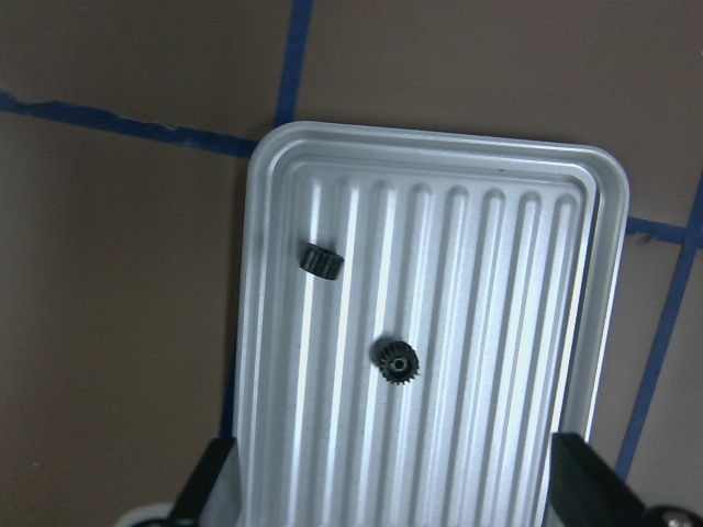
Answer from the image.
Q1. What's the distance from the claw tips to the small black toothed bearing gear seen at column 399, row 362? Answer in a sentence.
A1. It measures 111 mm.

